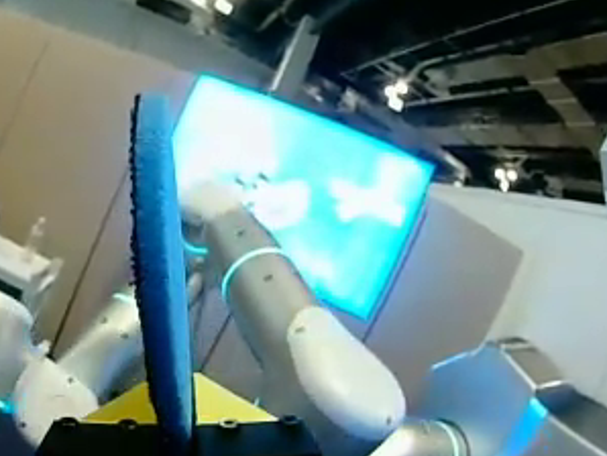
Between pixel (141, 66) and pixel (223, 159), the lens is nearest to pixel (223, 159).
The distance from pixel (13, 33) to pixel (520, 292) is 3.4 m.
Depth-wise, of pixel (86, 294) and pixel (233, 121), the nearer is pixel (233, 121).
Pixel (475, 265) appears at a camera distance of 2.5 m.
